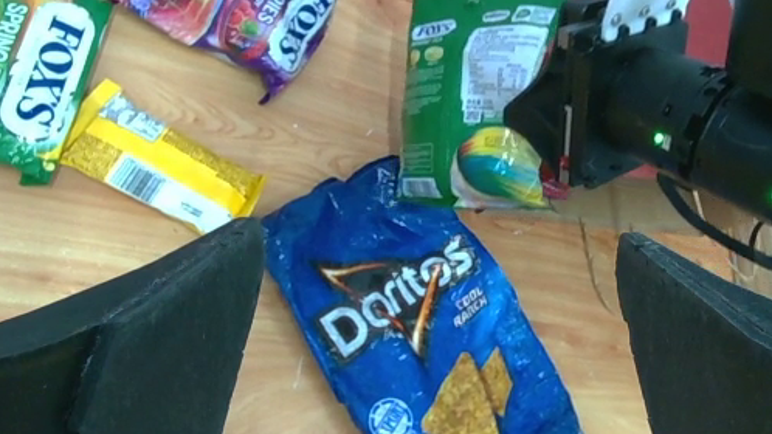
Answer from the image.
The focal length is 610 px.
Input: Say the depth of the yellow bar near <152, 174>. [m] Leave out the unit.
Output: 0.388
Input: Locate the blue Doritos and estimate the distance from the camera (m).
Output: <423, 352>, 0.434 m
Input: Where in the image can you see a green packet?
Output: <478, 89>
